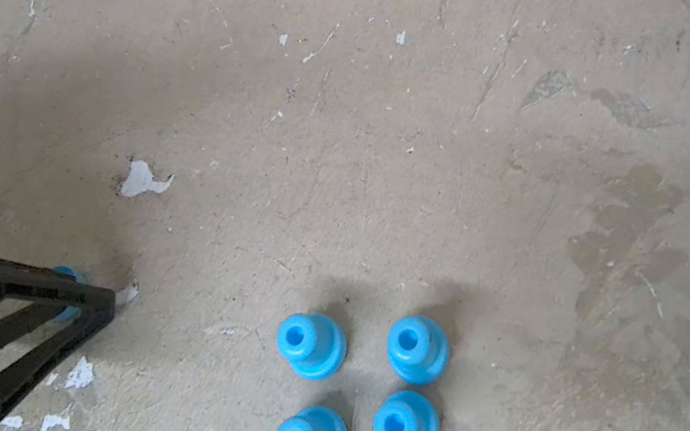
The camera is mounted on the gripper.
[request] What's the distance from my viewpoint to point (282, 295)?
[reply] 28 centimeters.
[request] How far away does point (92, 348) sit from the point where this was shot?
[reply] 30 centimeters.
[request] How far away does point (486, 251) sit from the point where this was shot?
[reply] 26 centimeters.
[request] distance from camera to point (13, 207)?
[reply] 34 centimeters.
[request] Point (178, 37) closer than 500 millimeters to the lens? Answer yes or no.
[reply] Yes.
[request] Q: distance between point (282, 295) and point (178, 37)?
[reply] 17 centimeters.
